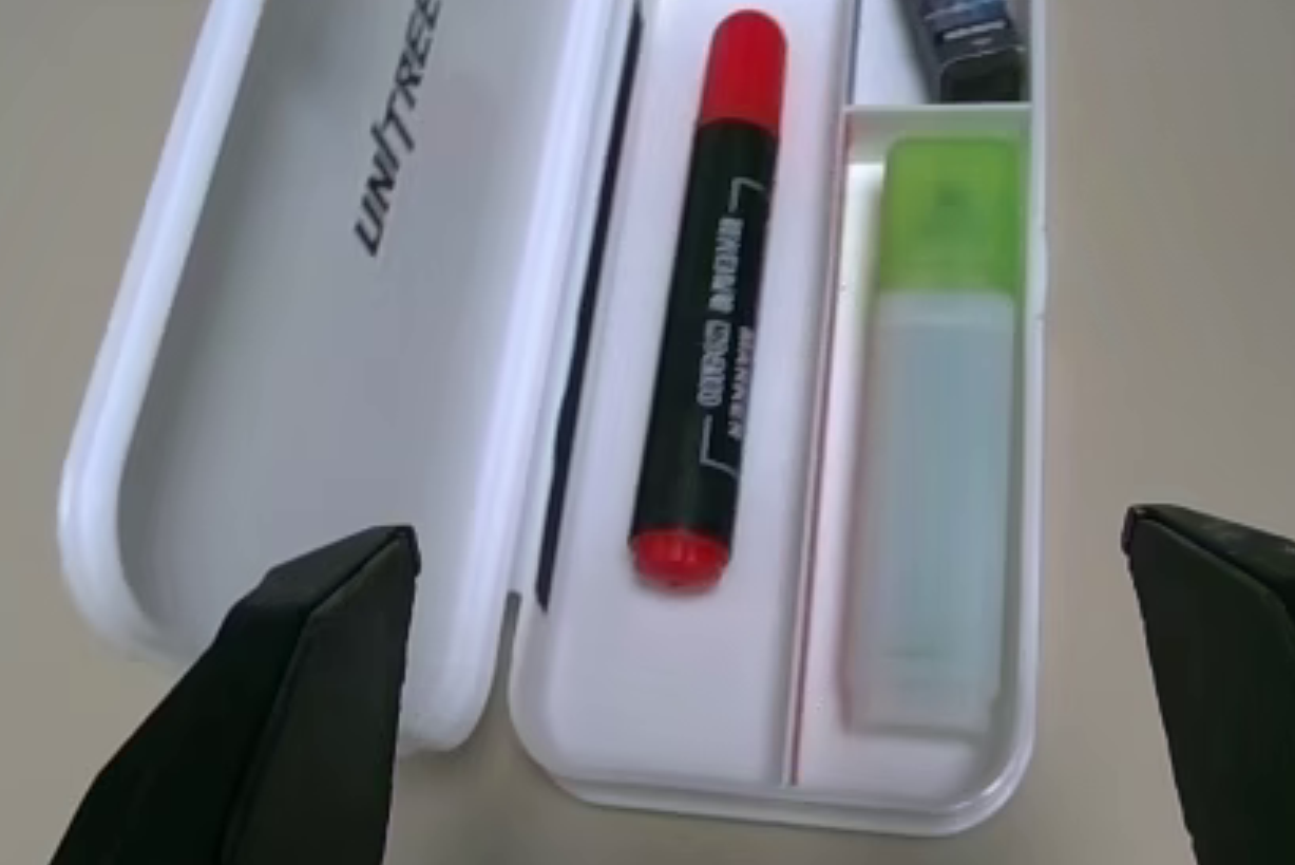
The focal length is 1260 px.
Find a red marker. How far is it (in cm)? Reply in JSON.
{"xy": [682, 540], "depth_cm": 21.9}
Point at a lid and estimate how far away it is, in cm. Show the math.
Location: (948, 191)
Edges: (881, 212), (1020, 219)
Size in the image = sqrt((1020 - 881)^2 + (219 - 212)^2) = 139 px
Actual size: about 2.6 cm
Distance from the camera = focal length * actual size / size in the image = 1260 * 2.6 / 139 = 23.6 cm
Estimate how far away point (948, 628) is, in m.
0.210
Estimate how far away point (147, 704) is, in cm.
23.0
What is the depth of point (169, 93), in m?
0.289
